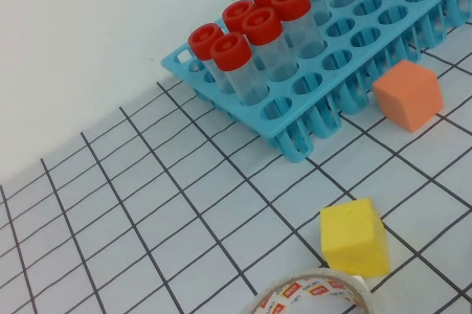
range to the red-capped test tube at <263, 27> (metres) = 0.492
the red-capped test tube at <263, 27> width (metres) = 0.025
the red-capped test tube at <263, 27> longest visible dimension (metres) = 0.062
